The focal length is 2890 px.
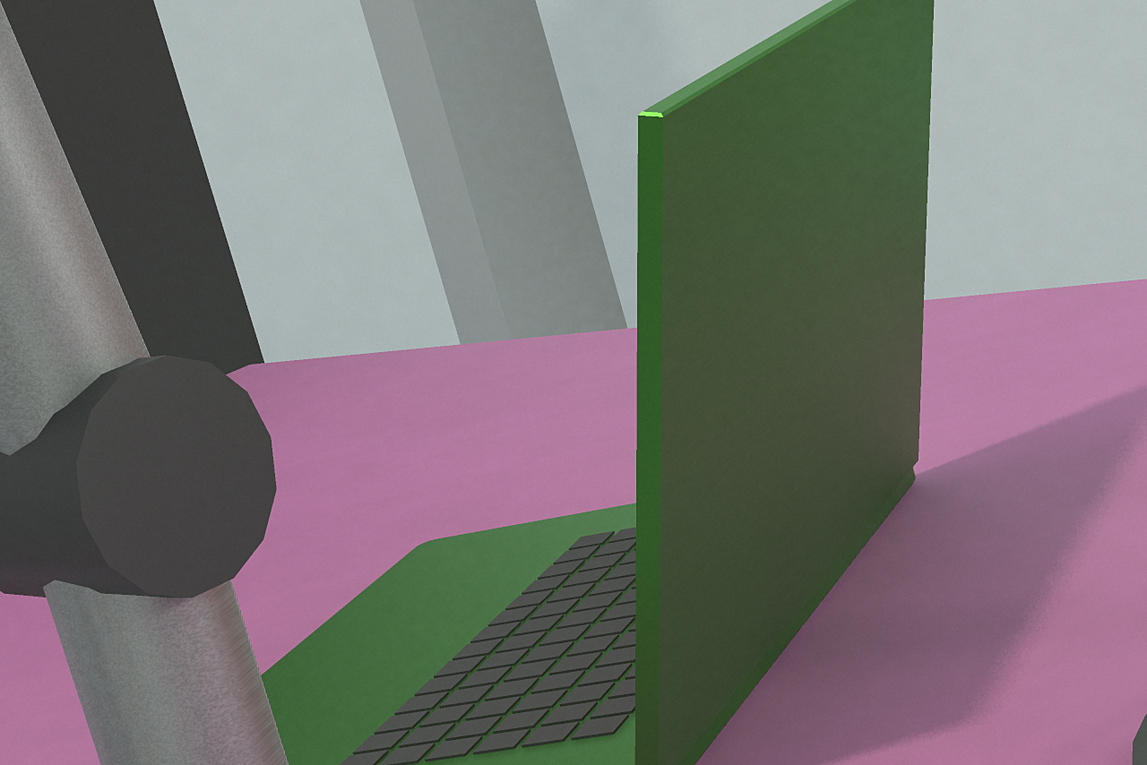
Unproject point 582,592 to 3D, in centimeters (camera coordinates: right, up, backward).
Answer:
(0.4, -8.5, -117.2)

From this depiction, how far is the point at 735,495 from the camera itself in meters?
0.98

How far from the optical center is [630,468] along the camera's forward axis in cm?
142.9

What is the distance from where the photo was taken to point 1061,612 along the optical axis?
1017 mm

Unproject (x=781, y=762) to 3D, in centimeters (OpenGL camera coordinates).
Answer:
(6.8, -12.5, -94.6)

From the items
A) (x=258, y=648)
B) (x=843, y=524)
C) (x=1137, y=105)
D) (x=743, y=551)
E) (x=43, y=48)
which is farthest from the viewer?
(x=1137, y=105)

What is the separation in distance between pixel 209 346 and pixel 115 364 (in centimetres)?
147.6

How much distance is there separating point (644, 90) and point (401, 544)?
8.412 ft

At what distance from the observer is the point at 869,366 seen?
1.15m

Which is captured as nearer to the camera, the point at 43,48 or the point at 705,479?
the point at 705,479

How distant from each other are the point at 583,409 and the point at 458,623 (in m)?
0.43

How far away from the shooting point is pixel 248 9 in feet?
13.21

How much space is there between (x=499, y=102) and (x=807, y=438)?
5.595ft

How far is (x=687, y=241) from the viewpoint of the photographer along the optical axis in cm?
90.1

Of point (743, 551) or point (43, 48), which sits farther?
point (43, 48)

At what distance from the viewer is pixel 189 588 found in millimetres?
848

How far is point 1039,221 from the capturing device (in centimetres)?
383.6
